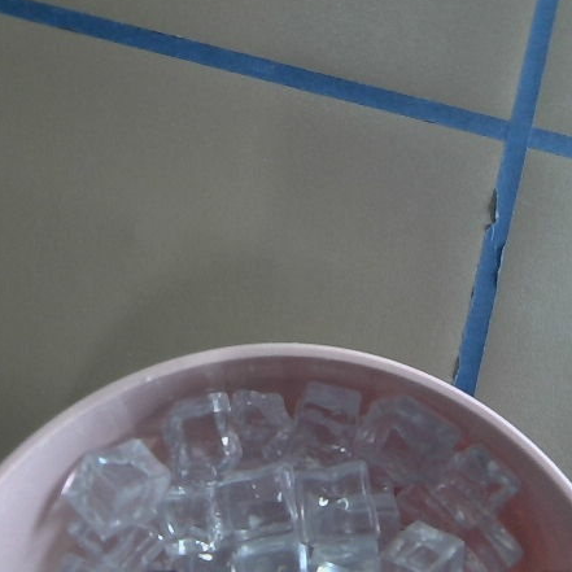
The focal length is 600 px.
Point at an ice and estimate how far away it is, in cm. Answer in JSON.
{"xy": [114, 488], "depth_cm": 19.7}
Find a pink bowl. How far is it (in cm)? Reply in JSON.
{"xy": [8, 529], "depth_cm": 18.0}
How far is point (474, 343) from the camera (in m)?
0.264
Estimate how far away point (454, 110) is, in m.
0.276
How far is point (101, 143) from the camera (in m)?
0.271
